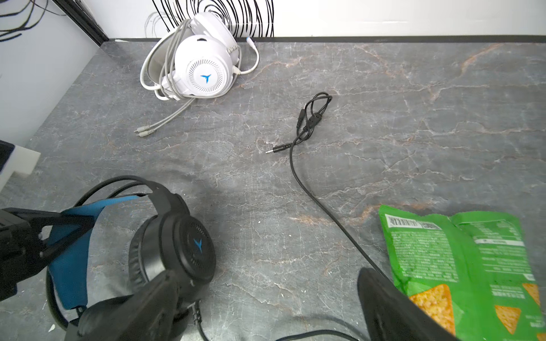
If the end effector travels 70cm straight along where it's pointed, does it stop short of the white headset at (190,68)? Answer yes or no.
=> no
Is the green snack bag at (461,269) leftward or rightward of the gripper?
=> right
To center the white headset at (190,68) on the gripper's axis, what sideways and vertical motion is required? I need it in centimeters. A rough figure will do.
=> left 12cm, then up 9cm
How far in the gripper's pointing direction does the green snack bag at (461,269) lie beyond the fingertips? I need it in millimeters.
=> about 54mm
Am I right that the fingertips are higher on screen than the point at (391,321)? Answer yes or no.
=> yes
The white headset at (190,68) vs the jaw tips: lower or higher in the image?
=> higher
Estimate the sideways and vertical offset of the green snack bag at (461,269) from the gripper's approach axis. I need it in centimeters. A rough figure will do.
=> right 18cm, then down 7cm
